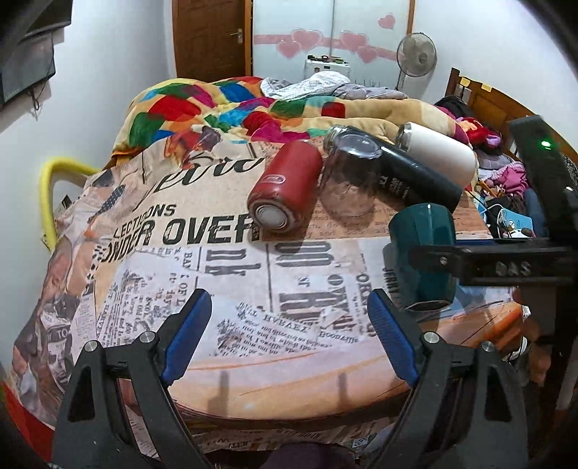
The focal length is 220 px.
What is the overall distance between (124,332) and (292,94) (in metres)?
0.910

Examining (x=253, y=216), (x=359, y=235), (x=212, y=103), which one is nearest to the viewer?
(x=253, y=216)

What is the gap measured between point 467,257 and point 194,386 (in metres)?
0.222

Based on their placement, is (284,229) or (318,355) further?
(284,229)

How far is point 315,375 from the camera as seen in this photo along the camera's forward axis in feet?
0.504

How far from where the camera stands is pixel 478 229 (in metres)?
0.256

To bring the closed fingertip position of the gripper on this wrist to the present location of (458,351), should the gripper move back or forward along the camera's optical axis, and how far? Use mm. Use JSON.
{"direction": "back", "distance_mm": 73}

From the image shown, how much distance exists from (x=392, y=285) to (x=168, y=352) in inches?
8.09

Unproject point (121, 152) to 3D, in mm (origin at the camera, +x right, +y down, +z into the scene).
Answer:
(-586, -280, 573)

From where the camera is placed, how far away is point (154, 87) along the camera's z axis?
0.639 metres

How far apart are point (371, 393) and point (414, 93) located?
2349 millimetres

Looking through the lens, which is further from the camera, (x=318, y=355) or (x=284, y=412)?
(x=318, y=355)

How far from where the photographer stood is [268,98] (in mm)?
730

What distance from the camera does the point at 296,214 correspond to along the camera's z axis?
20.8 centimetres

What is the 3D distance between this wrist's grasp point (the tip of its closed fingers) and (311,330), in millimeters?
72

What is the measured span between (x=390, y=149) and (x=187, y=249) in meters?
0.280

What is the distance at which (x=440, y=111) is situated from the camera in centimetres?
56.2

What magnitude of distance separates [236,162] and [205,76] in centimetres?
261.1

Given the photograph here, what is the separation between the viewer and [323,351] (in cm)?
16.7

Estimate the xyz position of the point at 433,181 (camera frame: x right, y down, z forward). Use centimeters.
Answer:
(17.9, -6.4, 22.9)

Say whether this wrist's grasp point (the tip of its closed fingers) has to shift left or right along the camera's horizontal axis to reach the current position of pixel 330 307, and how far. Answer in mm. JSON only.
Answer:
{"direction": "right", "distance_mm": 37}

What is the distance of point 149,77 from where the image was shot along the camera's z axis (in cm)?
146.8

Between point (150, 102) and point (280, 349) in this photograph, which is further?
point (150, 102)

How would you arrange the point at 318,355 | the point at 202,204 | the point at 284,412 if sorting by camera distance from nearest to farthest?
1. the point at 284,412
2. the point at 318,355
3. the point at 202,204

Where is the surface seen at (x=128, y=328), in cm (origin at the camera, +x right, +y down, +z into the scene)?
(-16.3, 9.7, 16.6)

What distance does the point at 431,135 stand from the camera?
266 millimetres

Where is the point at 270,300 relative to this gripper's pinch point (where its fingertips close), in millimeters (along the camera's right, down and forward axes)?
(-17, 27, 65)
